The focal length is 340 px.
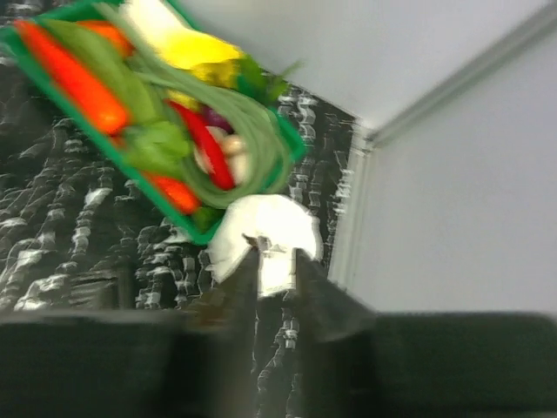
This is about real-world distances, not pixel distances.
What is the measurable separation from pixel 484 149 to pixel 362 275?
28.5 cm

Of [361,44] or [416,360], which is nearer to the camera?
[416,360]

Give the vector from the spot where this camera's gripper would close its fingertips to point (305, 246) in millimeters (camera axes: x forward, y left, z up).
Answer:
(319, -35, -27)

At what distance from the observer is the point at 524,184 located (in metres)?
0.403

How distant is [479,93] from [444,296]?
0.314 m

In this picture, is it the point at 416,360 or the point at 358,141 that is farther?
the point at 358,141

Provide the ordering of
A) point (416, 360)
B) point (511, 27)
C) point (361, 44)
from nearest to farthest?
point (416, 360) → point (511, 27) → point (361, 44)

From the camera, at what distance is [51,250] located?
1.422 ft

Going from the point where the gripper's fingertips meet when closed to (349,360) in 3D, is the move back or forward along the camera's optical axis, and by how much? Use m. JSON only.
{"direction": "back", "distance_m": 0.092}

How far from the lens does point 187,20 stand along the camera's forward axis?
53.8 centimetres

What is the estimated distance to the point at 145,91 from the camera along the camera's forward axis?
0.473 m

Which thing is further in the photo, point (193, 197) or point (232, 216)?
point (193, 197)

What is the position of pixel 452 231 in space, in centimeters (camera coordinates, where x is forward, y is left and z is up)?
(47.4, -23.8, -2.6)

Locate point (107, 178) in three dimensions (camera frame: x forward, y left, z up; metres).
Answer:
(0.485, 0.249, 0.048)

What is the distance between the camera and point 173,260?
1.608ft

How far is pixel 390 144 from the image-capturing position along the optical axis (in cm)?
69.3

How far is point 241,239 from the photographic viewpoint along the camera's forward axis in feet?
1.446

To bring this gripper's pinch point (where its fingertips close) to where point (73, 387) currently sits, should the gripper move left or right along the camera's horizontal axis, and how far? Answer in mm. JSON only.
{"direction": "left", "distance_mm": 17}

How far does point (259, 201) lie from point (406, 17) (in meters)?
0.351

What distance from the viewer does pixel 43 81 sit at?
16.83 inches

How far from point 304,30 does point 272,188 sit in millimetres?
279

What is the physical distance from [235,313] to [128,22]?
555 mm

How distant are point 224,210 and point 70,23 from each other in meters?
0.315

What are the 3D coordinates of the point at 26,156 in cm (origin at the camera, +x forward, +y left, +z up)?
(45.2, 34.2, 7.6)

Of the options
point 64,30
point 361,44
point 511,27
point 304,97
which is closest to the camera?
point 64,30

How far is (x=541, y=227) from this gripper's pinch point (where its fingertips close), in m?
0.358

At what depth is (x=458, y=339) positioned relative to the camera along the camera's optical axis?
3.4cm
